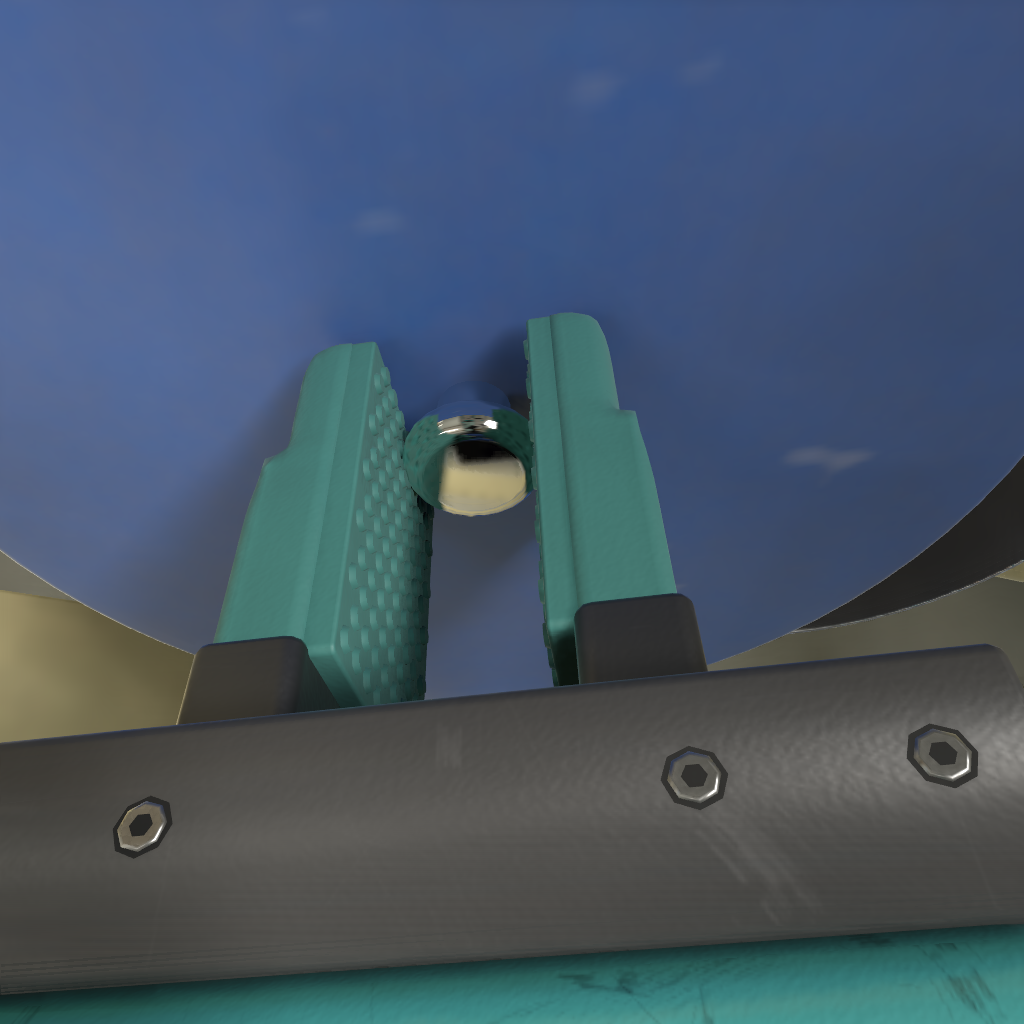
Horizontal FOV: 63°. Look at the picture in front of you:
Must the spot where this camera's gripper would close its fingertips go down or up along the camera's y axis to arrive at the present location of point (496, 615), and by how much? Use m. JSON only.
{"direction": "down", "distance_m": 0.036}

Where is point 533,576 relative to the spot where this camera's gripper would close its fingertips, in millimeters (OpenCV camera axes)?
(10, 27, 36)

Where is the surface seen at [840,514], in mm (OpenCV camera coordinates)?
(62, 0, 156)

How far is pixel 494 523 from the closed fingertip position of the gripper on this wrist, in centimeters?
2.8

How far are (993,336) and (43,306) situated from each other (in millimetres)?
141

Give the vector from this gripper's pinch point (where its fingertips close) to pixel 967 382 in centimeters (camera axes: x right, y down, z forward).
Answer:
(7.9, -0.7, 0.3)

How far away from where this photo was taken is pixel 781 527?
0.518 feet

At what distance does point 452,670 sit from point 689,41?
0.139m

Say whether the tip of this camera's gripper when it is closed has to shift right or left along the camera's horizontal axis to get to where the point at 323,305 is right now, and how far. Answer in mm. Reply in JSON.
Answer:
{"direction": "left", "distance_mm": 21}

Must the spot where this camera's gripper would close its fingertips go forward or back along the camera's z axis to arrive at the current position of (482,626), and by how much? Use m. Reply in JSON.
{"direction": "forward", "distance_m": 0.049}

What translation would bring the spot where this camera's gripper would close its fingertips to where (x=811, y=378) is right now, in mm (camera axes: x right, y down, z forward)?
(53, -8, 0)

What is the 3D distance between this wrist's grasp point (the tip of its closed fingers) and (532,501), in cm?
2.4

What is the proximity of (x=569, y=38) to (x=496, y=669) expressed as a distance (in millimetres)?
135

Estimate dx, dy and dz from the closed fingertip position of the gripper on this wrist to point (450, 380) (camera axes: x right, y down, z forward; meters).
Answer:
(-0.004, -0.007, -0.002)

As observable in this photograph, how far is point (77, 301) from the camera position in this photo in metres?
0.117

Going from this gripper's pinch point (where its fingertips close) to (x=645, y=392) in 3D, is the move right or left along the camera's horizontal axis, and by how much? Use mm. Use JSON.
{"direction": "right", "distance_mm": 27}

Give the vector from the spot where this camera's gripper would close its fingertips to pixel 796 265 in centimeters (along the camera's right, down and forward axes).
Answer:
(4.6, -2.1, -1.5)

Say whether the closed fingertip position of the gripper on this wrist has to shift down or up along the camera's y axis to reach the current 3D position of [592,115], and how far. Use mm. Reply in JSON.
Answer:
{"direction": "up", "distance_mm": 34}

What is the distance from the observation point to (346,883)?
0.060m

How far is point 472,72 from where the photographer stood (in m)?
0.096
